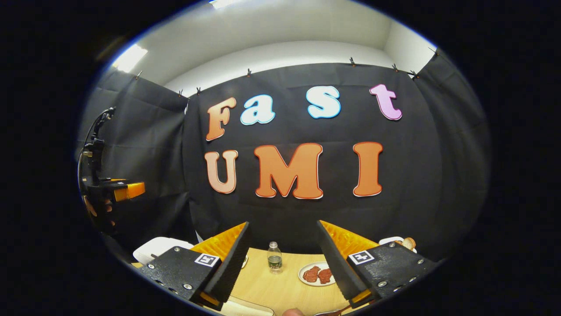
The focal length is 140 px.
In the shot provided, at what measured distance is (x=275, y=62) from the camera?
3.248 feet

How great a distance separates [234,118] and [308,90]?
0.510 metres

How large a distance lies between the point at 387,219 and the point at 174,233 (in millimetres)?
1627

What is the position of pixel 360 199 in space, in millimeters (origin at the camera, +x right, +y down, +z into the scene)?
(405, 225, 614)

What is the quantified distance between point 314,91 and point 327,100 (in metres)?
0.102

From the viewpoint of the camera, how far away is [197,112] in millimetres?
923

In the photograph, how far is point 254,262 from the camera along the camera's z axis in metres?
0.544

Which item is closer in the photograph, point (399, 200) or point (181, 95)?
point (399, 200)

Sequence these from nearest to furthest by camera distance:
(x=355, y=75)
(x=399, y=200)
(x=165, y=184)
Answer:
(x=399, y=200) → (x=355, y=75) → (x=165, y=184)

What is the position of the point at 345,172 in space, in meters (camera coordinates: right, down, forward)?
(0.319, 0.064, 0.650)

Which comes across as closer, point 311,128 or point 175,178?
point 311,128

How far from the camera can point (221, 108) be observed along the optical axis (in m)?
0.890

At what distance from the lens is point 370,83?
0.628 metres

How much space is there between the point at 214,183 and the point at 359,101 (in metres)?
1.085

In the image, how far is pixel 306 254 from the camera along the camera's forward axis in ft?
2.007

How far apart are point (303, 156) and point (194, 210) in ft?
3.278

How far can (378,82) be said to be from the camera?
24.06 inches

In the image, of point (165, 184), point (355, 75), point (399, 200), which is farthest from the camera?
point (165, 184)

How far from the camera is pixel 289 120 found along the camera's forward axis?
754mm

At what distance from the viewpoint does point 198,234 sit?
3.085ft

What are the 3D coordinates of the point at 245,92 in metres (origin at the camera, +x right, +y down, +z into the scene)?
(-0.248, -0.539, 0.856)

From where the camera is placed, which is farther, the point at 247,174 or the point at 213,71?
the point at 213,71

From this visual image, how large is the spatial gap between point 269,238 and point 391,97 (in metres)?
1.248
